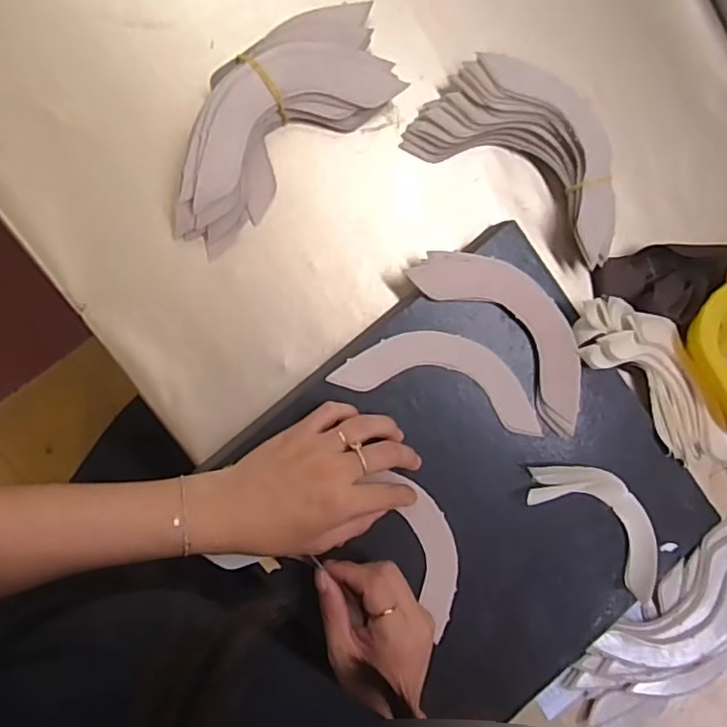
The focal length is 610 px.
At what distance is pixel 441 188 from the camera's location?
46.4cm

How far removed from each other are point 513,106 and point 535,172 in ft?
0.173

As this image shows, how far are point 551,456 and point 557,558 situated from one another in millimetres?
81

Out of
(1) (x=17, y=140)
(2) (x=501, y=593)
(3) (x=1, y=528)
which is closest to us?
(3) (x=1, y=528)

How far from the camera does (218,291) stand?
0.434 metres

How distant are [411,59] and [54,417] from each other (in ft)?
3.082

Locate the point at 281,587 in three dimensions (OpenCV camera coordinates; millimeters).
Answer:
(-59, 162, 423)

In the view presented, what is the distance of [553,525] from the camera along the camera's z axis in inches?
18.22

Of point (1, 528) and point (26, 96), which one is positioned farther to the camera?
point (26, 96)

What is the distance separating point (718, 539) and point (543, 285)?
269 mm

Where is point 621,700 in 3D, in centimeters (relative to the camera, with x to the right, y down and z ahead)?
(21.6, 28.4, 49.7)

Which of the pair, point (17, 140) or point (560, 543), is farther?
point (560, 543)

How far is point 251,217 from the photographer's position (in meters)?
0.434

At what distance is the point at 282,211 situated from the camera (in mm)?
440

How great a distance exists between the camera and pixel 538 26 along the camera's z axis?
1.558 ft

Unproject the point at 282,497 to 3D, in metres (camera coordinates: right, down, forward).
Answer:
(-0.051, 0.085, 0.373)

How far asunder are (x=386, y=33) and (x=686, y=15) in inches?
8.89

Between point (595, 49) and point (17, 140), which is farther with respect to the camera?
point (595, 49)

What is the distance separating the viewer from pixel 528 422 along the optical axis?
0.457m

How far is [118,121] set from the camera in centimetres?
41.2

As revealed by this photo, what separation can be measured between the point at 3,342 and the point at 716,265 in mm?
1222

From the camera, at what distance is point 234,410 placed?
43.7cm

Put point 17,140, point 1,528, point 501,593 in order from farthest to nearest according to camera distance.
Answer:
point 501,593, point 17,140, point 1,528
